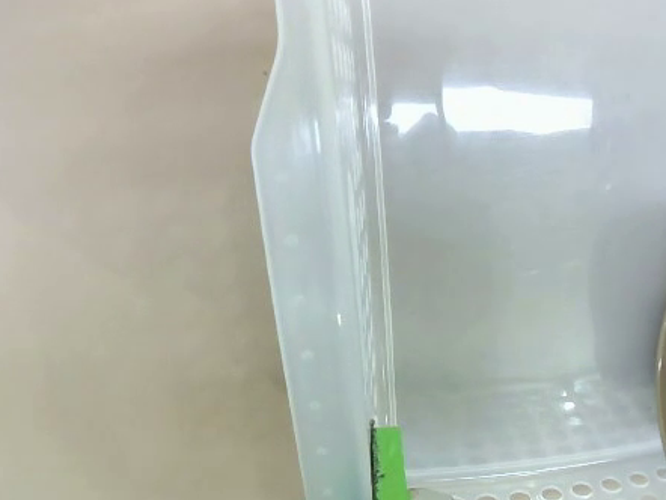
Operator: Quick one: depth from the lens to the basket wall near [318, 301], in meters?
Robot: The basket wall near [318, 301] sits about 0.084 meters away.
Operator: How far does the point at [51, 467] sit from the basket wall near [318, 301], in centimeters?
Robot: It comes to 18.4 centimeters.
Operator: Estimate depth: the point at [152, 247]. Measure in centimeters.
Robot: The camera is 16.9 centimeters from the point at [152, 247].
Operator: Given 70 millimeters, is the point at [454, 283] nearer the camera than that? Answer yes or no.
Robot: no
